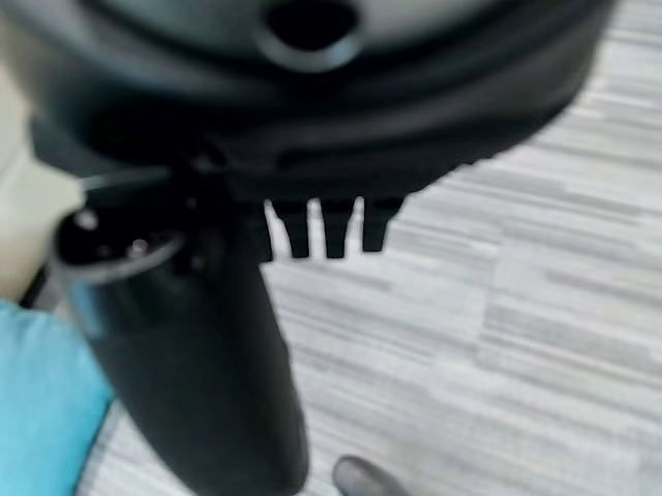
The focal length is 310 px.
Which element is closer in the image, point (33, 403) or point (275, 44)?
point (275, 44)

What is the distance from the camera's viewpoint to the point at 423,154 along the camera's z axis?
2.48 inches

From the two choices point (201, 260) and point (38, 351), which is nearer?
point (201, 260)

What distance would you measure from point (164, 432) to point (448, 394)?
0.57 m

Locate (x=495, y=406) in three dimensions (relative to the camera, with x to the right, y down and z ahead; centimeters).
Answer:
(28.3, 25.3, 53.3)

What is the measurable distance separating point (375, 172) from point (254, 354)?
0.05 m

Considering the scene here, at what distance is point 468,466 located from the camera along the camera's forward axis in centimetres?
50.6

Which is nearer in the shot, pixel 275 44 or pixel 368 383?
pixel 275 44

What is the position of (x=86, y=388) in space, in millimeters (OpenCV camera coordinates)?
(-413, 220, 528)

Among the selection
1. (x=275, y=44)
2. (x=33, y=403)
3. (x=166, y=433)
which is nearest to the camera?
(x=275, y=44)

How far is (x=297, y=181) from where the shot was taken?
6.7 centimetres

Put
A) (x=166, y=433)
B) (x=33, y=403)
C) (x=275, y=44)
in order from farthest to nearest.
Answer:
(x=33, y=403) > (x=166, y=433) > (x=275, y=44)

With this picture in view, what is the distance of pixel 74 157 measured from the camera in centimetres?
5.8

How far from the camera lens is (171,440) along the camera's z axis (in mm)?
76

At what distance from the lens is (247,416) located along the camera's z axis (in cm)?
7.8

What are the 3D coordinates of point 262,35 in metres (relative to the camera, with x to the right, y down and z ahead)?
(-0.010, -0.033, 0.047)

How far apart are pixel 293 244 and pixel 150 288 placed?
88 mm

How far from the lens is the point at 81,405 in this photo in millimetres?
519

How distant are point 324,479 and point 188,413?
56.3 cm

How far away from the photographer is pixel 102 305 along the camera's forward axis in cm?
5.9

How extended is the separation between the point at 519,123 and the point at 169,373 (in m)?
0.09

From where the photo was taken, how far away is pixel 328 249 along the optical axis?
0.525 ft

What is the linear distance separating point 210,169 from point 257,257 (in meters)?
0.03
